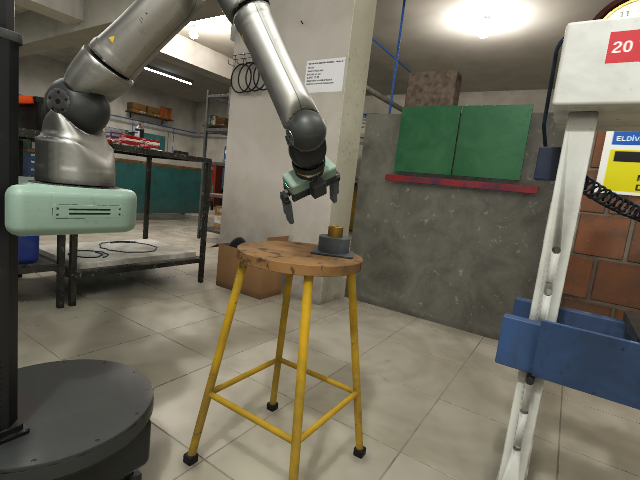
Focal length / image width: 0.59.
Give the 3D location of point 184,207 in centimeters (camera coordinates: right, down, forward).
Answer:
(-219.6, -52.7, 624.4)

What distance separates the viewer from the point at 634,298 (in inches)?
65.90

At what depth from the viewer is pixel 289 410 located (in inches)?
52.47

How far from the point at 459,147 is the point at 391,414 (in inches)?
63.27

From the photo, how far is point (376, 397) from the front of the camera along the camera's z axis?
1.481 meters

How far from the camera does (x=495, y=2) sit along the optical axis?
331.4 cm

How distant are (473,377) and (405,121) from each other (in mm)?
1574

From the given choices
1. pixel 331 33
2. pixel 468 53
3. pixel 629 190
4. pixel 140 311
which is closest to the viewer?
pixel 629 190

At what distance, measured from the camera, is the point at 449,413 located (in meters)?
1.428

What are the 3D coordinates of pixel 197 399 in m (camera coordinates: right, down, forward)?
(-0.425, 0.553, 1.337)

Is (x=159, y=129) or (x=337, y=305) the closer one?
(x=337, y=305)

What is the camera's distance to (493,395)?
5.249ft

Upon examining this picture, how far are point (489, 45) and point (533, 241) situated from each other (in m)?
3.062

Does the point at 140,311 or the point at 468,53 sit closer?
the point at 140,311

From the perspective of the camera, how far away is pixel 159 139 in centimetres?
587.0

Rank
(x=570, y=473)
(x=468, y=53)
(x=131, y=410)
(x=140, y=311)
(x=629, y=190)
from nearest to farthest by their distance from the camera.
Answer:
(x=131, y=410), (x=570, y=473), (x=629, y=190), (x=140, y=311), (x=468, y=53)

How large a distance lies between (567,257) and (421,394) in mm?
900

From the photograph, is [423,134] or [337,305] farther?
[337,305]

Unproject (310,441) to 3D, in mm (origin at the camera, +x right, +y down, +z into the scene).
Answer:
(-29, 619, 1184)

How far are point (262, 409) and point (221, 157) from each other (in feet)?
27.910

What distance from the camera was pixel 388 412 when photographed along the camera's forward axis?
1.389 metres

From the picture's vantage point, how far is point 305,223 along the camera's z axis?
8.438 feet

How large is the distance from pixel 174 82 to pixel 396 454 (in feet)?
26.862
